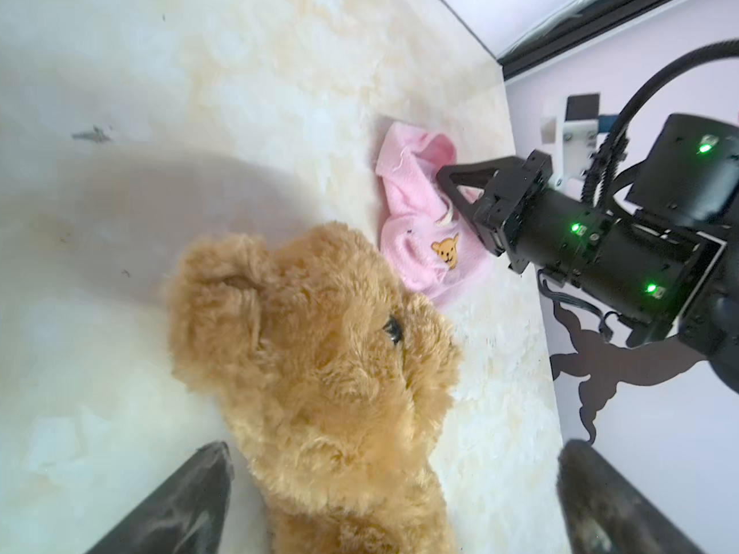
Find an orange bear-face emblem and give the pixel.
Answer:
[446, 251]

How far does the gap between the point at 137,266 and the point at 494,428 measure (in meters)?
0.37

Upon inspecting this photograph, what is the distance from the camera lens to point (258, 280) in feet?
0.46

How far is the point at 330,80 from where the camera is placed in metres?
0.29

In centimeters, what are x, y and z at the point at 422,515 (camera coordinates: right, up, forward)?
(2.4, -9.8, 17.7)

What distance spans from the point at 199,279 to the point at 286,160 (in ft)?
0.45

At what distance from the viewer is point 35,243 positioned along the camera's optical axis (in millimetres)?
156

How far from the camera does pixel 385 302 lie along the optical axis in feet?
0.51

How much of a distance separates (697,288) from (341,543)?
0.780 ft

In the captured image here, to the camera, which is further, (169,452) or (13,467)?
(169,452)

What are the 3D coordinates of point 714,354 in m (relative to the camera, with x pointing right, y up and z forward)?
(0.199, -0.041, 0.213)

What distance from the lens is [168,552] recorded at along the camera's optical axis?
80 mm

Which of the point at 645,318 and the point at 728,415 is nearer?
the point at 645,318

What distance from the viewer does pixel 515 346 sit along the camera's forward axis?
49.1cm

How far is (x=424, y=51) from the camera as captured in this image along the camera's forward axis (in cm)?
42.3

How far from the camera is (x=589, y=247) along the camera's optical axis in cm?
25.9

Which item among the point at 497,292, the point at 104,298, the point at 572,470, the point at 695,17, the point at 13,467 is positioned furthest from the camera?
the point at 695,17

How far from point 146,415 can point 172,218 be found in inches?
3.35
